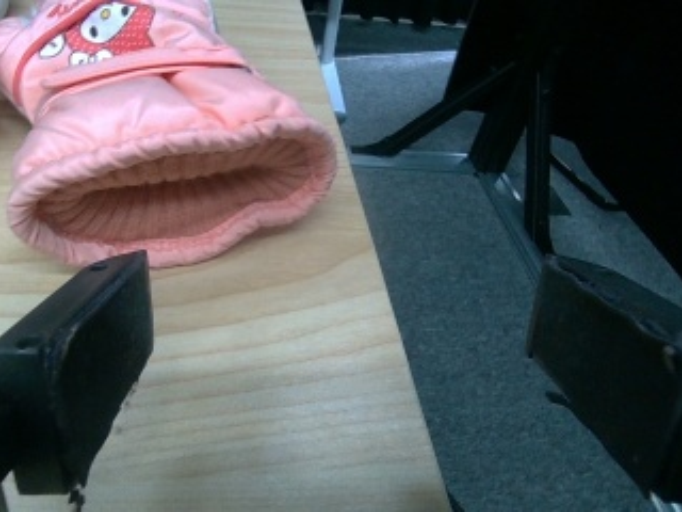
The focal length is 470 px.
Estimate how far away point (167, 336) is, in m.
0.140
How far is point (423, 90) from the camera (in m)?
1.544
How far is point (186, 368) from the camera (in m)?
0.135
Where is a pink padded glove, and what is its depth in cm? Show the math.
Pixel: (173, 156)
Endpoints: (25, 145), (299, 107)
Size in pixels = sqrt((299 - 25)^2 + (145 - 107)^2) = 277 px
Physical size ≈ 8.0 cm
Distance = focal length * physical size / size in pixels = 470 * 8.0 / 277 = 13.6 cm
